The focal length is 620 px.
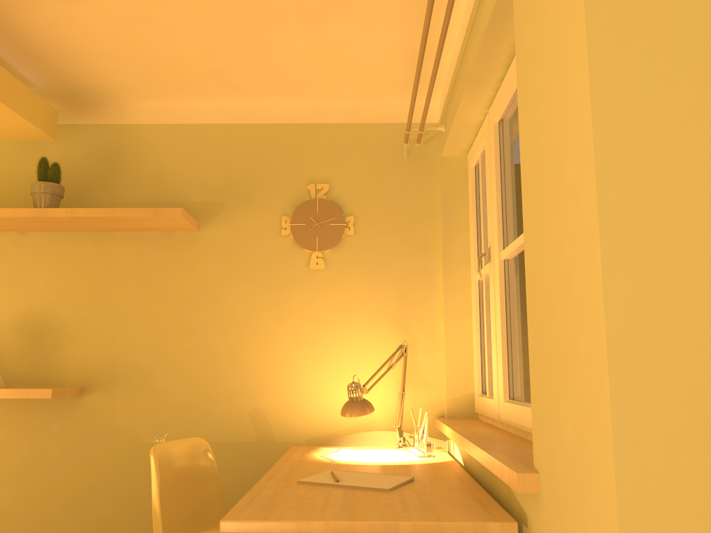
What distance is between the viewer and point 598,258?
99cm

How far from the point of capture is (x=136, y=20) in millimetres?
2401

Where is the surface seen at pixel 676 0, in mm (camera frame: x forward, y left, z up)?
(1052, -549, 455)

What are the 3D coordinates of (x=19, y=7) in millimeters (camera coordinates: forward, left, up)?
(2318, 1264, 974)

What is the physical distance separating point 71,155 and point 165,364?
3.87ft

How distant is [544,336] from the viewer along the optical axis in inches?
50.7

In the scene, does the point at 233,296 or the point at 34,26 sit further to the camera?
the point at 233,296

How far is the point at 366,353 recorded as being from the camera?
2.94m

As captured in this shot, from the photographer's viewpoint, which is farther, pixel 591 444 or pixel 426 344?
pixel 426 344

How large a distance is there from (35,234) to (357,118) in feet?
5.62

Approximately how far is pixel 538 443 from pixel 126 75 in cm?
245

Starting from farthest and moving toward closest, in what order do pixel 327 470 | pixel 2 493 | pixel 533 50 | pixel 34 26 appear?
1. pixel 2 493
2. pixel 34 26
3. pixel 327 470
4. pixel 533 50

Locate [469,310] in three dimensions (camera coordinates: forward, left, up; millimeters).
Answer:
(2915, -537, -209)

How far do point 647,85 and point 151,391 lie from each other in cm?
256

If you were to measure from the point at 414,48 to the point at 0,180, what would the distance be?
2165 mm

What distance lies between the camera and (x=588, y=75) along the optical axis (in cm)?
103

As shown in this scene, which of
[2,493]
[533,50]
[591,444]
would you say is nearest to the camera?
[591,444]

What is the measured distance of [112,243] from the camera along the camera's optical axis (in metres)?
3.05

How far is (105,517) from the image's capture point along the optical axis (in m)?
2.83

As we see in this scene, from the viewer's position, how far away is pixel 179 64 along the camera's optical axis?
2741 millimetres

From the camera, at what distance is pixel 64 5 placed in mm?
2305

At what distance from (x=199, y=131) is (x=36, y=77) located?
77cm

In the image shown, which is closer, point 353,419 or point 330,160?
point 353,419
